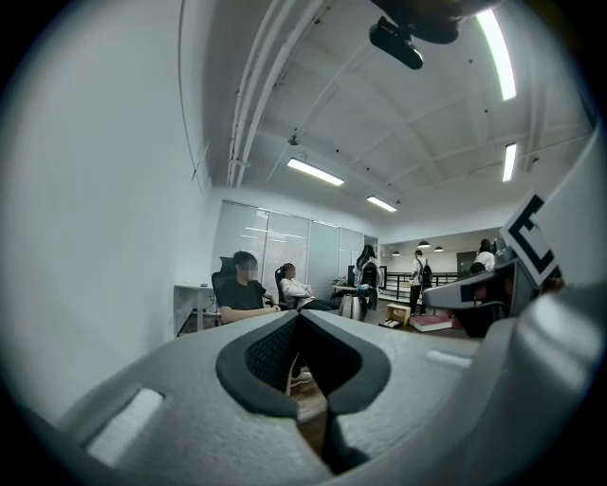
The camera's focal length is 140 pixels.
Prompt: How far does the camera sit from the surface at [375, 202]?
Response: It's about 135.0 inches away.

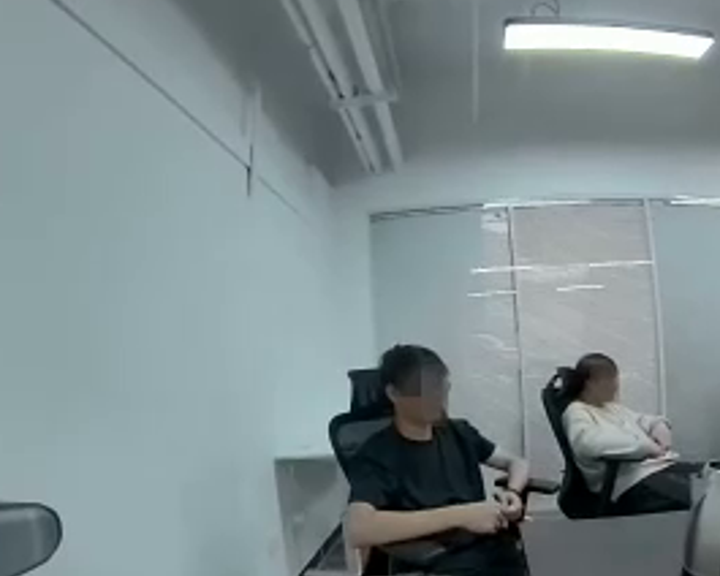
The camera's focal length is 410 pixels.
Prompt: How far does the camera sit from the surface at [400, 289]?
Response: It's about 123.1 inches away.

